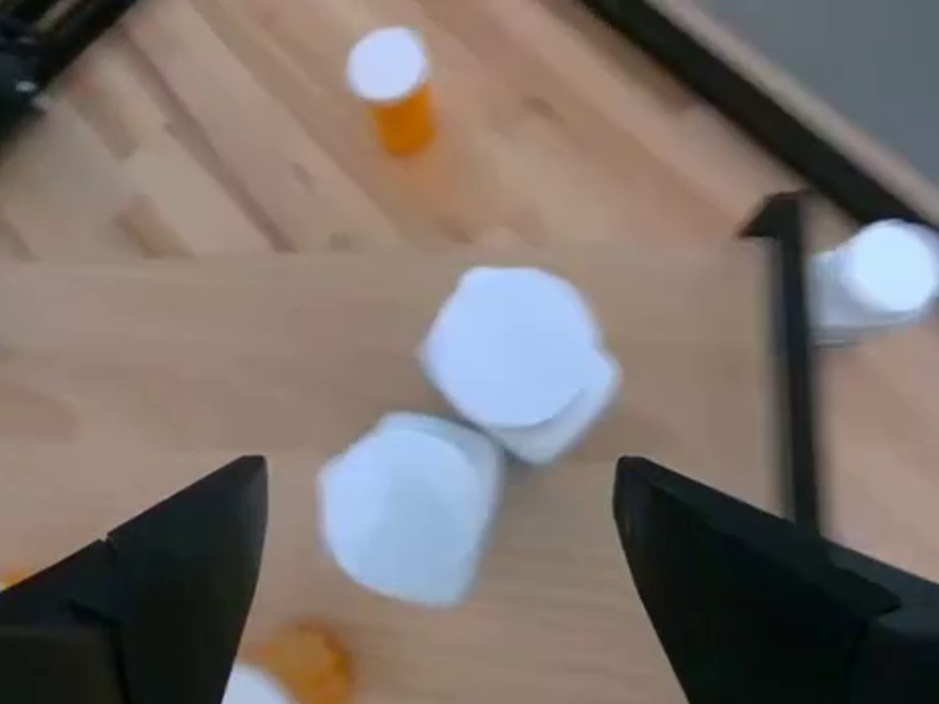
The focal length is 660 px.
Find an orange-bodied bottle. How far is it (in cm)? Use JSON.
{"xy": [387, 69], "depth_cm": 36.2}
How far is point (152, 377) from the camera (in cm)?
26.8
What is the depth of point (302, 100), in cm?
44.7
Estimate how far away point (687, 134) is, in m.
0.385
